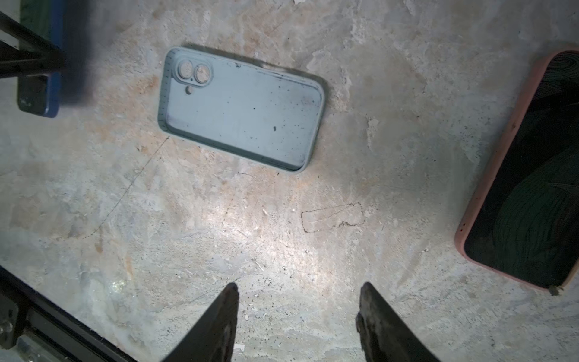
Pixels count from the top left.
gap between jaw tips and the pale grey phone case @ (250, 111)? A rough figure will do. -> Around 0.15 meters.
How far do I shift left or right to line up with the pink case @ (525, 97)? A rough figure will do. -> Right by 0.16 meters.
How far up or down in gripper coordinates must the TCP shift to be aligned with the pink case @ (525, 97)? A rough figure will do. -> Up by 0.07 meters.
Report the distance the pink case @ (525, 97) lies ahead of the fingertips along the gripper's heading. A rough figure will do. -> Around 0.09 meters.
